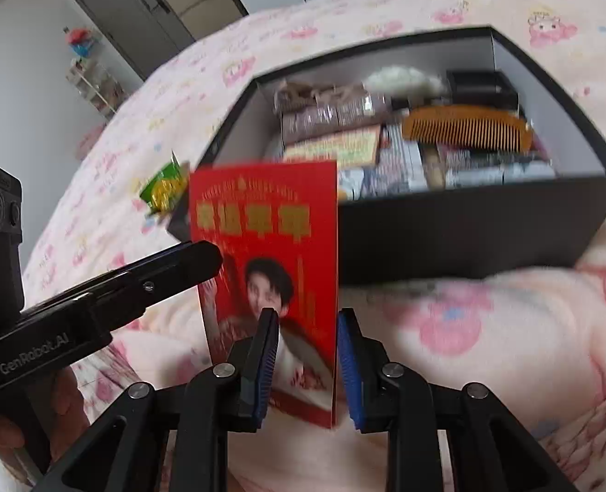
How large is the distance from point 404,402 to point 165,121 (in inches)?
24.93

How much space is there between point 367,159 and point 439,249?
0.371 ft

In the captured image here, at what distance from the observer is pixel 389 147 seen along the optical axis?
23.1 cm

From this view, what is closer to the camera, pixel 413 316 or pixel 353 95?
pixel 413 316

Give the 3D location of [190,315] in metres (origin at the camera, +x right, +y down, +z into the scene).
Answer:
(-0.103, 0.064, 0.241)

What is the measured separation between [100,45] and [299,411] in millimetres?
3233

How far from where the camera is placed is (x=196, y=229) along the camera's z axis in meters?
0.144

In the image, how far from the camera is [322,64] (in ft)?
0.890

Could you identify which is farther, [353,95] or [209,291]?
[353,95]

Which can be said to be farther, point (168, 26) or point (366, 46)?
point (168, 26)

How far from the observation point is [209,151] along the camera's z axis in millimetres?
233

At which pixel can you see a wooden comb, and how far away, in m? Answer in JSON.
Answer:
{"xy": [466, 130], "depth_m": 0.194}

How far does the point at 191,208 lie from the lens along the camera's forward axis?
0.466 ft

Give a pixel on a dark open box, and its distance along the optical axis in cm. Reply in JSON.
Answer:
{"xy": [471, 241], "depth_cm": 13.4}

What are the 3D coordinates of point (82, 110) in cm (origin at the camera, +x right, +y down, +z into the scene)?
(-193.4, -117.5, 171.7)

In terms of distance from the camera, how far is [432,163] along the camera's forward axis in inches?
7.96

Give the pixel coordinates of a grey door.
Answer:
(134, 15)

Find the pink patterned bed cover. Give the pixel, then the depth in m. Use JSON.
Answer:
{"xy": [517, 342], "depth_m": 0.104}

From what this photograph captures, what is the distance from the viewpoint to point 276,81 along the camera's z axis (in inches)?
11.75

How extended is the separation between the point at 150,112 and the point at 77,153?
1.720 metres

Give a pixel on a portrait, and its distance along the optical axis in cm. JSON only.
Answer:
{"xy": [263, 250], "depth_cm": 12.2}

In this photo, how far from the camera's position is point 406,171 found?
0.210 metres
